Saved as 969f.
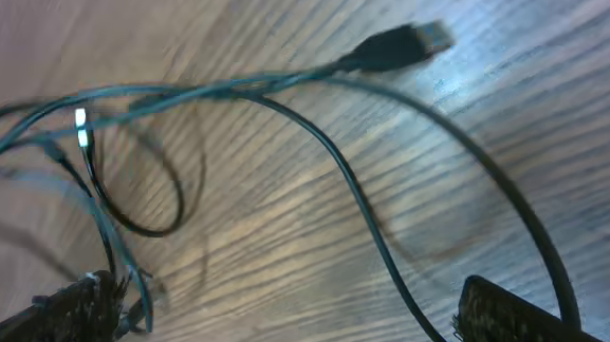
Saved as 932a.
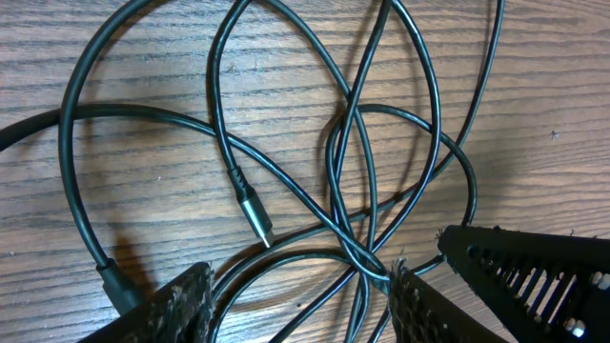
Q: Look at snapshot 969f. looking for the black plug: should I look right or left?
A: right
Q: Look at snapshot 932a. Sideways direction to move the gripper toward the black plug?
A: left
